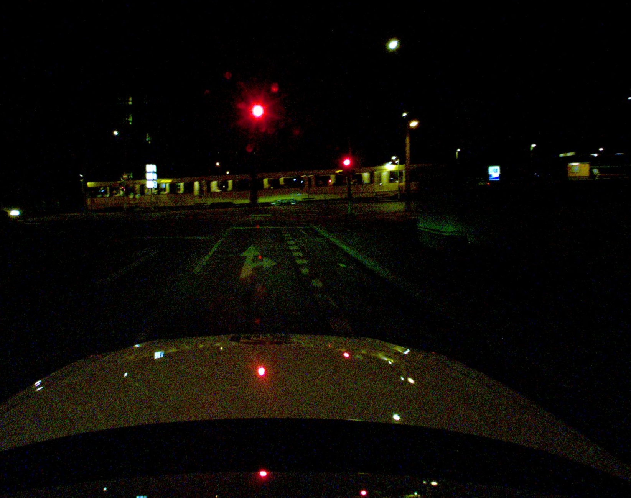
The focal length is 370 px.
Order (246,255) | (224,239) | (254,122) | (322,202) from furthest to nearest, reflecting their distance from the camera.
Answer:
1. (322,202)
2. (254,122)
3. (224,239)
4. (246,255)

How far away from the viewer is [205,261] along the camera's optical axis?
785 cm

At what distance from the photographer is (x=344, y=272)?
7.18 m

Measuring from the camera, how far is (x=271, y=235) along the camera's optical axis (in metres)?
12.7

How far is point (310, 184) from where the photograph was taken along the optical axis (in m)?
37.5

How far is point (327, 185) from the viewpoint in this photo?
123 feet

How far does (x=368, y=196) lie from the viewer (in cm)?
3793

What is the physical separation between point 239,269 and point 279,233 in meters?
6.03

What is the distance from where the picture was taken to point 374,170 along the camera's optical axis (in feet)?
124

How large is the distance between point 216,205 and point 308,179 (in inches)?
405

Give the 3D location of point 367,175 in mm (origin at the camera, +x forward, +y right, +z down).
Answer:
(37632, 5141, -7199)

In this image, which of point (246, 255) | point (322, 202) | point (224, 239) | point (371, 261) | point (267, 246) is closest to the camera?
point (371, 261)

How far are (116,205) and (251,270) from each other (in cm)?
3643

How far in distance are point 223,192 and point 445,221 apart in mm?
31619

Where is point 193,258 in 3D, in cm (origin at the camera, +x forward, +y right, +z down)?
(831, -278, 24)

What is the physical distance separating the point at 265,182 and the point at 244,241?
87.9ft

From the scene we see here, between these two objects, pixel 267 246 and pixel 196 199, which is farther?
pixel 196 199

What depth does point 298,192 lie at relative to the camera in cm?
3755

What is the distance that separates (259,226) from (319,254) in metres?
7.60

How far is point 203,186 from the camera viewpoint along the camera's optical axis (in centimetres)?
3712

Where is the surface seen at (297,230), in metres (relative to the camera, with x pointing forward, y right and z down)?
(14.38, -0.68, -0.70)

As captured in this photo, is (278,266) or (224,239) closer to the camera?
(278,266)

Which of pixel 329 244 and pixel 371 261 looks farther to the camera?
pixel 329 244
